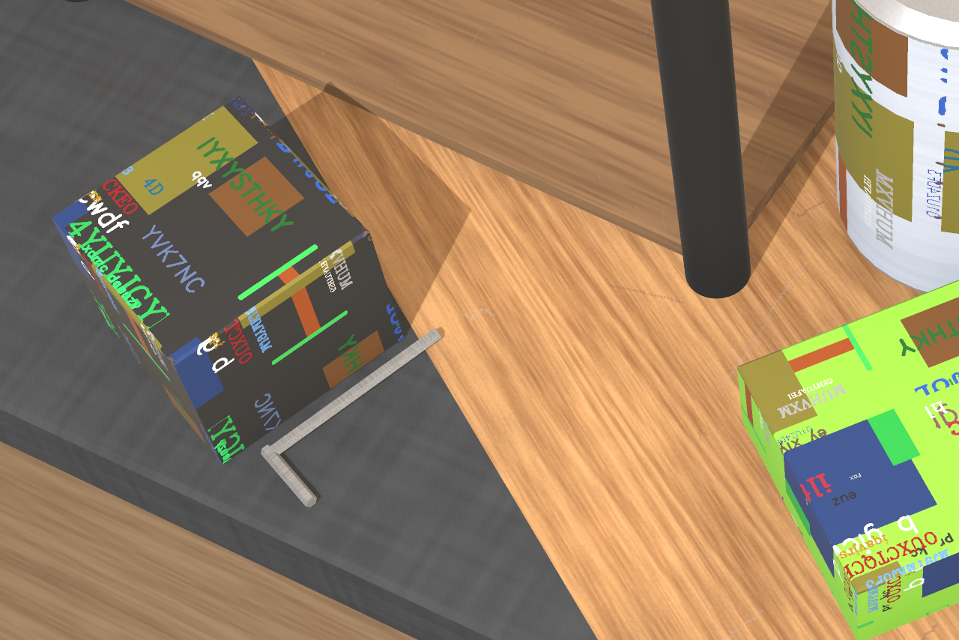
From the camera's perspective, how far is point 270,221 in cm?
57.3

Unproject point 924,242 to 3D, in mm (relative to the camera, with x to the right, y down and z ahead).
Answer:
(116, -20, 567)

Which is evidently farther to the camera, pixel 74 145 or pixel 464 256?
pixel 74 145

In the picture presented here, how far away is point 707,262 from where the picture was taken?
58.6cm

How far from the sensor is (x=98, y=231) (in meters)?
0.580

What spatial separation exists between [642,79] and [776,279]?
0.080m

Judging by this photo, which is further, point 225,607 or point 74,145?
point 225,607

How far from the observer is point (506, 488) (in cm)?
57.6

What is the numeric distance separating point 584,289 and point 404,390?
0.058 meters

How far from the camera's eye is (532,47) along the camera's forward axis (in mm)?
655

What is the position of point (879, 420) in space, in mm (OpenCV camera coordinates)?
(99, 25, 537)

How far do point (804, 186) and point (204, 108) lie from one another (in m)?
0.186

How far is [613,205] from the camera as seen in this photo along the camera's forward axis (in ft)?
2.022

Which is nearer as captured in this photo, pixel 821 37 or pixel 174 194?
pixel 174 194

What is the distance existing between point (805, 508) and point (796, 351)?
42mm

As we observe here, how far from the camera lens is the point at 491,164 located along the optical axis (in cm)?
63.6

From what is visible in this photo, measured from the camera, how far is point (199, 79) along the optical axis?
675 millimetres

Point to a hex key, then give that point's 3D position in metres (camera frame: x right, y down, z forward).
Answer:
(333, 410), at (-0.040, 0.025, 0.595)
